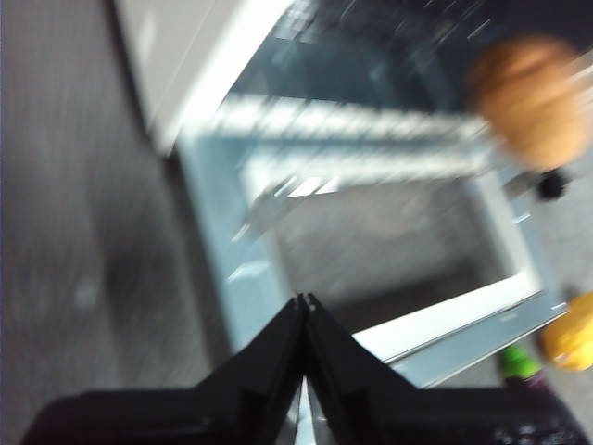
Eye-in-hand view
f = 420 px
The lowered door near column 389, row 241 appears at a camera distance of 33.0 centimetres.
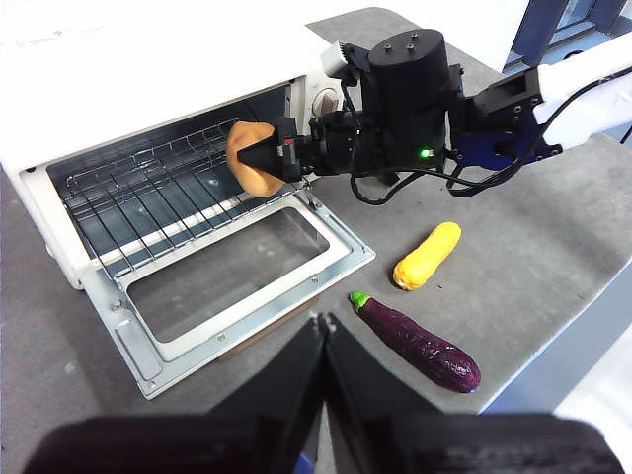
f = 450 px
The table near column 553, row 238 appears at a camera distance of 64.0 centimetres.
